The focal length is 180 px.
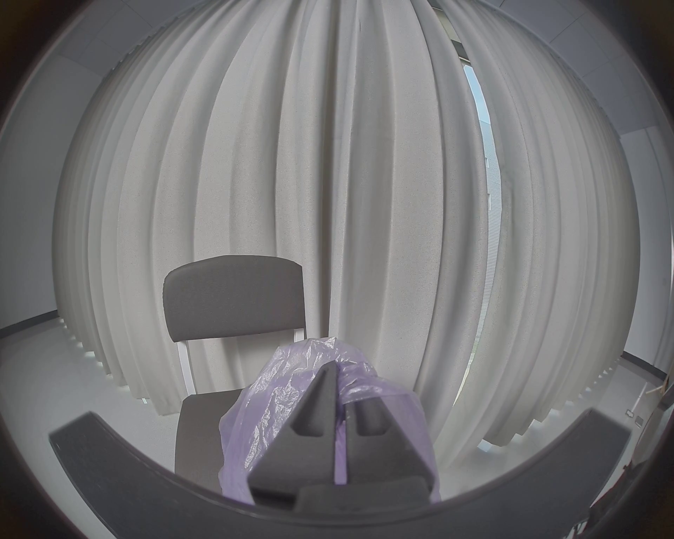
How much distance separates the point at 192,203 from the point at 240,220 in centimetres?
19.8

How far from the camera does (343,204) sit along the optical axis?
1.182 ft

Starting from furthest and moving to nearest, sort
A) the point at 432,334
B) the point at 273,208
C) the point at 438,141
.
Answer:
1. the point at 273,208
2. the point at 432,334
3. the point at 438,141

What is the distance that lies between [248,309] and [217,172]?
0.42 meters

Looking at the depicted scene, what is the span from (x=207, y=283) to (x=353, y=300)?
0.35m

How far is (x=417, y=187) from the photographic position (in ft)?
1.24

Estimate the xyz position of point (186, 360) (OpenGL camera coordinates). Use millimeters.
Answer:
(-401, -242, -366)

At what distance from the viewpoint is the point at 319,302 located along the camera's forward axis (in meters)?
0.45

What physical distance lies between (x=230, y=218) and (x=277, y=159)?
233 millimetres

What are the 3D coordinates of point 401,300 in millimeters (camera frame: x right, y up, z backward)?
(158, -72, -424)

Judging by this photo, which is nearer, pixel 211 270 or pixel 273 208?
pixel 211 270

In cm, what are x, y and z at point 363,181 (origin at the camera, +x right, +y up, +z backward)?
(5.9, 19.7, -37.4)

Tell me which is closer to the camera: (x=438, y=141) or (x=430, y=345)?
(x=438, y=141)

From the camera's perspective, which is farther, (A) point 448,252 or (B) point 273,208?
(B) point 273,208

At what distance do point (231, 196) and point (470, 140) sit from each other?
2.163 feet

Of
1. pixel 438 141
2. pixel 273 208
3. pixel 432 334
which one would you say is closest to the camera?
pixel 438 141

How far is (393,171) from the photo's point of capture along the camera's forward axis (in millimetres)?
428

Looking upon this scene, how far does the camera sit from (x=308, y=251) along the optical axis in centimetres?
42.4

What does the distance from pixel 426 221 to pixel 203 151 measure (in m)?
0.70

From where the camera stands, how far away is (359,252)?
392 millimetres

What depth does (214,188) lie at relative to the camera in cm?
45.7

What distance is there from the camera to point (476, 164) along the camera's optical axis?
0.32m

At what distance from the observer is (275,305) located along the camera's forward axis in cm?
47.1
